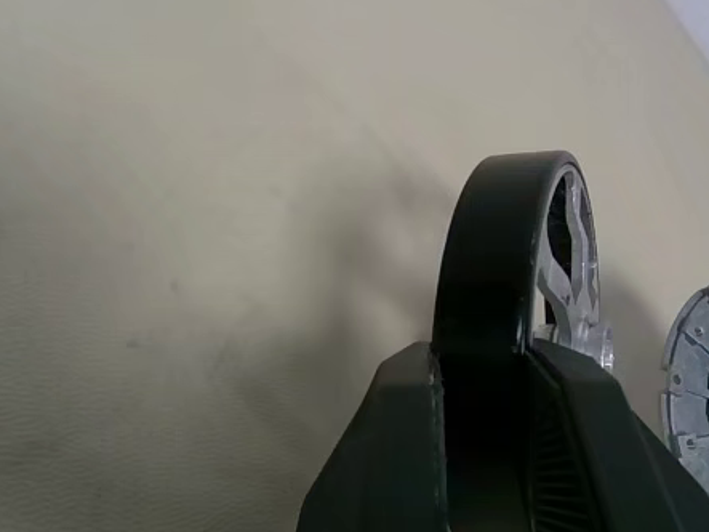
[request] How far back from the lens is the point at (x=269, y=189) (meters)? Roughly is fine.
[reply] In this image, the depth of the point at (x=269, y=189) is roughly 0.13 m.
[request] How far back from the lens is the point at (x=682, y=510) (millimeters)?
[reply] The point at (x=682, y=510) is at a depth of 58 mm.
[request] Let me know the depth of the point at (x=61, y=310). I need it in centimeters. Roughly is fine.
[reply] The point at (x=61, y=310) lies at roughly 10 cm from the camera.
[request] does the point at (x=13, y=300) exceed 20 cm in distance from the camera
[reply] nope
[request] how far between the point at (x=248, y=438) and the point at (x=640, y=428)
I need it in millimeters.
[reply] The point at (x=248, y=438) and the point at (x=640, y=428) sit about 63 mm from each other.
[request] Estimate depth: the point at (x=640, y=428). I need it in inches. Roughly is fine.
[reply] The distance from the camera to the point at (x=640, y=428) is 3 in.
